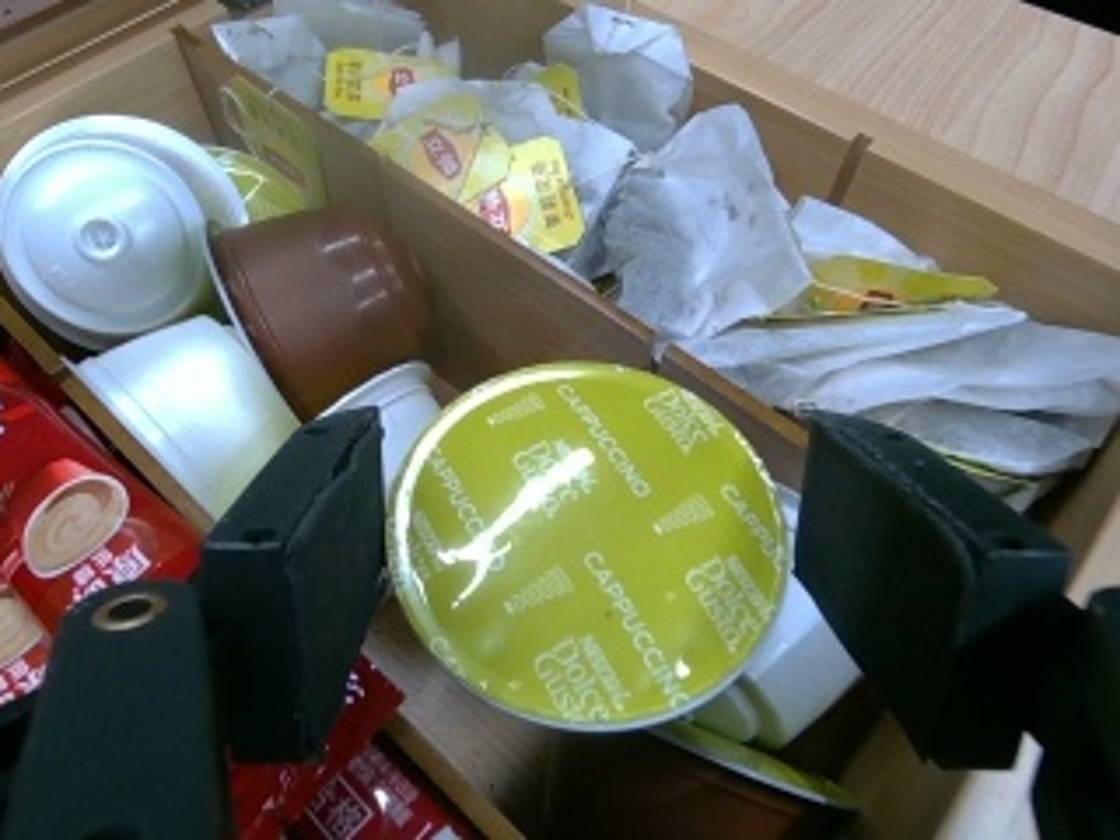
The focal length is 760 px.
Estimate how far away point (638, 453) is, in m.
0.095
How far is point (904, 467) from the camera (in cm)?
7.7
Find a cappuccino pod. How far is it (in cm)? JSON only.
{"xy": [589, 540], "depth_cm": 8.9}
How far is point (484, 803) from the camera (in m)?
0.091
